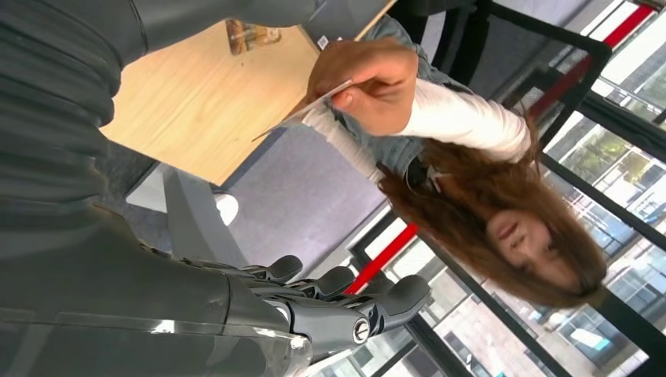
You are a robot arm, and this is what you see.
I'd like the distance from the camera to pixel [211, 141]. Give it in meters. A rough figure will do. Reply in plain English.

It's about 0.54 m away.

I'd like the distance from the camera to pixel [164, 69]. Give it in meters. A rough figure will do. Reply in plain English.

It's about 0.42 m away.

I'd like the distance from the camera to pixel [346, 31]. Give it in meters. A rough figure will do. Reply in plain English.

It's about 0.55 m away.

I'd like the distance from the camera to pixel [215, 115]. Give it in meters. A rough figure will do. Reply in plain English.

It's about 0.52 m away.

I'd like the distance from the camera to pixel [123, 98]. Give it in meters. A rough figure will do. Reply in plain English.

It's about 0.41 m away.

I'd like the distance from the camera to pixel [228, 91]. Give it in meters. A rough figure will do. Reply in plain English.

It's about 0.50 m away.

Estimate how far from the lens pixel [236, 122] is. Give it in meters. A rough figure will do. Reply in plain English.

Close to 0.55 m.

